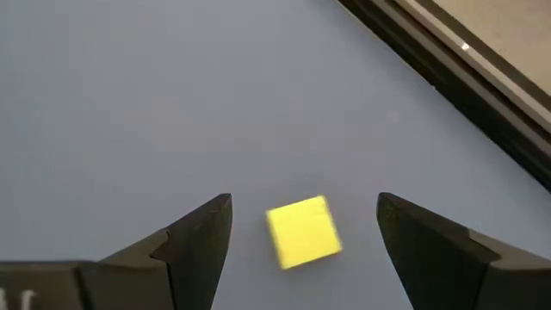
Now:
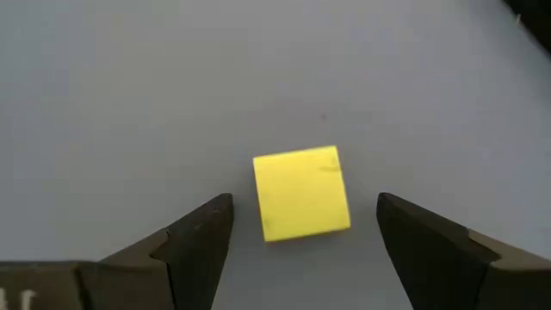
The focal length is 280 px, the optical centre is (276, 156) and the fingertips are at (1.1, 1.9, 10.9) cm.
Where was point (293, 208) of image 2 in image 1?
[299, 242]
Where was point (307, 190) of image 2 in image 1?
[307, 228]
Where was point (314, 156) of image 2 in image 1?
[308, 204]
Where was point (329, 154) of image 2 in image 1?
[318, 202]
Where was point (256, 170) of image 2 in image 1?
[270, 218]
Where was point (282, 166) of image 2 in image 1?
[287, 213]
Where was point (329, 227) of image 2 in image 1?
[325, 252]
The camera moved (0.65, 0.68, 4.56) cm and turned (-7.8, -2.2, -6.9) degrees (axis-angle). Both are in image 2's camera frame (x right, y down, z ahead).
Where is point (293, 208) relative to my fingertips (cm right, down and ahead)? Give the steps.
Same point in image 1: (299, 242)
Lens distortion: small
Without the rotation = (299, 242) rotated by (7.8, 2.2, 6.9) degrees = (301, 205)
Parallax in x = 301 − 293 = 8 px, too small to triangulate
Estimated depth ≈ 9.3 cm
Right of the camera = (x − centre x) × depth / focal length = (293 − 276) × 9.3 / 280 = 0.6 cm
Down from the camera = (y − centre y) × depth / focal length = (208 − 156) × 9.3 / 280 = 1.7 cm
Offset = (right, down, depth) − fingertips = (0.6, 1.7, 9.3) − (1.1, 1.9, 10.9) = (-0.5, -0.2, -1.6) cm
Would the fingertips close on that exact spot? yes
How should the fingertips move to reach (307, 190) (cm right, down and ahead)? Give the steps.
Same point in image 1: (307, 228)
Lens distortion: small
Without the rotation = (307, 228) rotated by (7.8, 2.2, 6.9) degrees = (311, 193)
Parallax in x = 311 − 307 = 4 px, too small to triangulate
Estimated depth ≈ 9.4 cm
Right of the camera = (x − centre x) × depth / focal length = (307 − 276) × 9.4 / 280 = 1.0 cm
Down from the camera = (y − centre y) × depth / focal length = (190 − 156) × 9.4 / 280 = 1.1 cm
Offset = (right, down, depth) − fingertips = (1.0, 1.1, 9.4) − (1.1, 1.9, 10.9) = (-0.1, -0.8, -1.5) cm
Would the fingertips close on that exact spot? maybe
